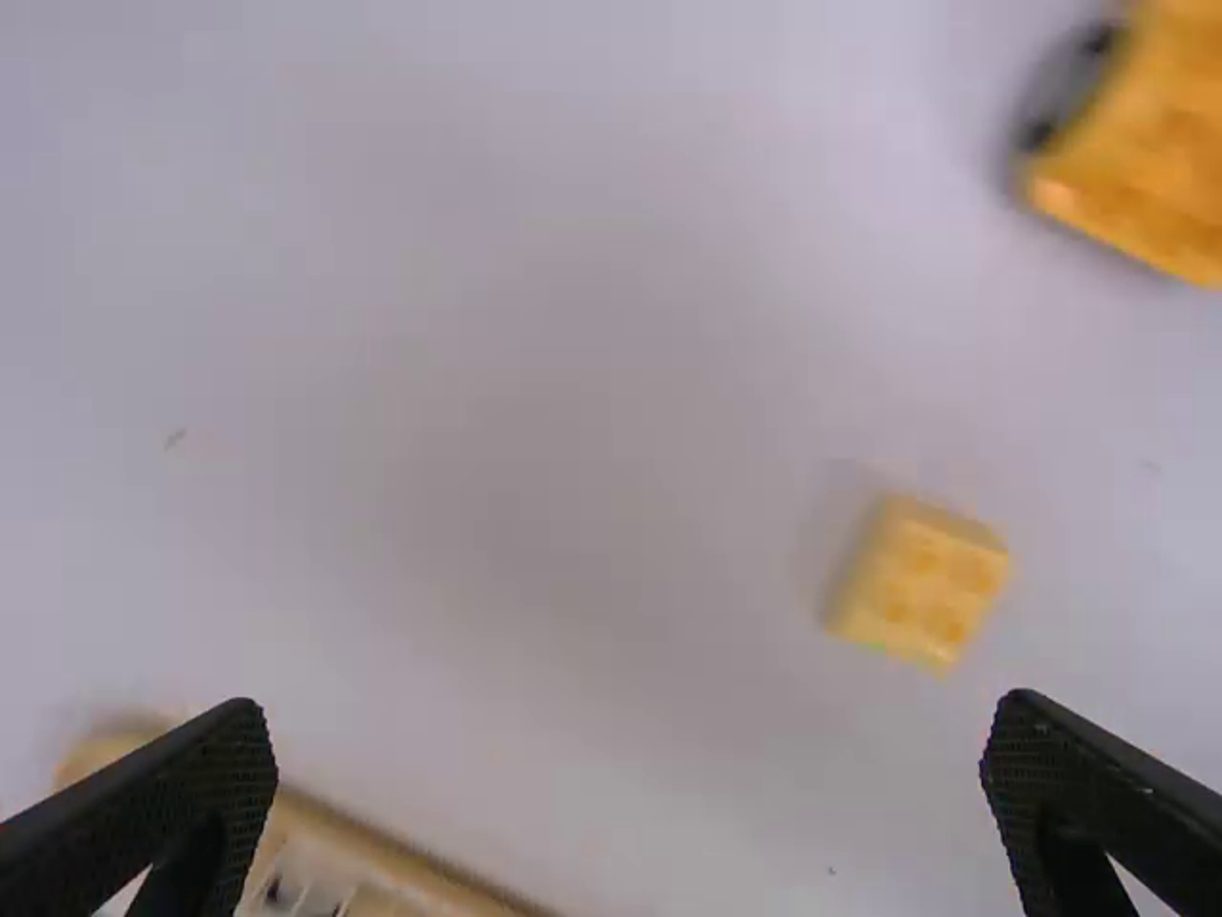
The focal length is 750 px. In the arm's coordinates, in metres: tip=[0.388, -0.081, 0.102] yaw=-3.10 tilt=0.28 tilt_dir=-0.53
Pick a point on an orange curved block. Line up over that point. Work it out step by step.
Orange curved block: at (1131, 172)
Where the gripper would land: (733, 456)
Offset right in the image ≈ 0.085 m
Offset up in the image ≈ 0.073 m
Image right, in the arm's axes = (cos(yaw), sin(yaw)) = (cos(-3.10), sin(-3.10)) = (-0.999, -0.042)
Image up, in the arm's axes = (-sin(yaw), cos(yaw)) = (0.042, -0.999)
Move = offset right * image right + offset up * image up = 0.085 * (-0.999, -0.042) + 0.073 * (0.042, -0.999) = (-0.082, -0.076) m
Goal = tip + move = (0.388, -0.081) + (-0.082, -0.076) = (0.306, -0.157) m
Length of the move = sqrt((-0.082)^2 + (-0.076)^2) = 0.112 m
Lined up before moving (within 0.02 m)? 0.112 >= 0.02, so no
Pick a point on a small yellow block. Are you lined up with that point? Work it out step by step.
Small yellow block: at (927, 574)
Where the gripper would land: (733, 456)
Offset right in the image ≈ 0.054 m
Offset up in the image ≈ -0.027 m
Image right, in the arm's axes = (cos(yaw), sin(yaw)) = (cos(-3.10), sin(-3.10)) = (-0.999, -0.042)
Image up, in the arm's axes = (-sin(yaw), cos(yaw)) = (0.042, -0.999)
Move = offset right * image right + offset up * image up = 0.054 * (-0.999, -0.042) + (-0.027) * (0.042, -0.999) = (-0.055, 0.025) m
Goal = tip + move = (0.388, -0.081) + (-0.055, 0.025) = (0.333, -0.056) m
Length of the move = sqrt((-0.055)^2 + 0.025^2) = 0.060 m
Lined up (within 0.02 m)? 0.060 >= 0.02, so no
